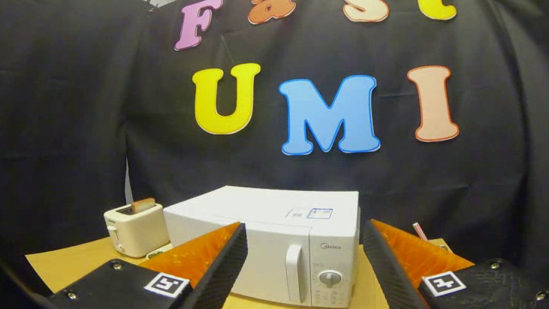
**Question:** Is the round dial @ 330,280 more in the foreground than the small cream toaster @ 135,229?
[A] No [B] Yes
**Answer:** [B] Yes

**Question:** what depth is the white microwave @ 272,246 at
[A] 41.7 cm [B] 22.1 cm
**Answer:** [A] 41.7 cm

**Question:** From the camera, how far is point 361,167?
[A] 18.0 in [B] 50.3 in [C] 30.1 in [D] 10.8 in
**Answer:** [C] 30.1 in

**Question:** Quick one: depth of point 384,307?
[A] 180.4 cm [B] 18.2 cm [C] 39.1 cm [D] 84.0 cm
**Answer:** [C] 39.1 cm

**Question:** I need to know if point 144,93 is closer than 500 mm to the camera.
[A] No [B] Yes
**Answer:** [A] No

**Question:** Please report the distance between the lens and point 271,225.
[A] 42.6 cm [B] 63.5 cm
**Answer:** [A] 42.6 cm

